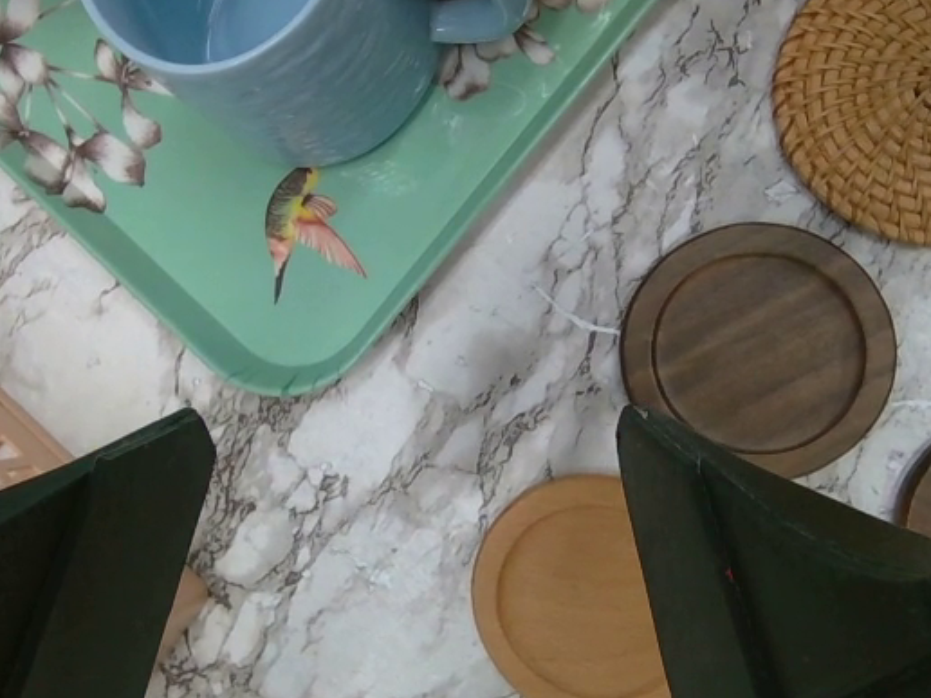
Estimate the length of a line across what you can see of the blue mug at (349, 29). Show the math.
Physical span ≈ 13.0 cm
Endpoints: (100, 29), (515, 29)
Span in pixels = 515 − 100 = 415 px
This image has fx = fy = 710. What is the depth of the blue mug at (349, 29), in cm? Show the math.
Distance from the camera = focal length × physical span ÷ span in pixels = 710 × 13.0 ÷ 415 = 22.2 cm
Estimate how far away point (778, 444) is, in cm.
24.1
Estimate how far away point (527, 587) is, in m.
0.26
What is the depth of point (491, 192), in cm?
25.3
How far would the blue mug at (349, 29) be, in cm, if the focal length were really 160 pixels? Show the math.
Distance from the camera = focal length × physical span ÷ span in pixels = 160 × 13.0 ÷ 415 = 5.0 cm
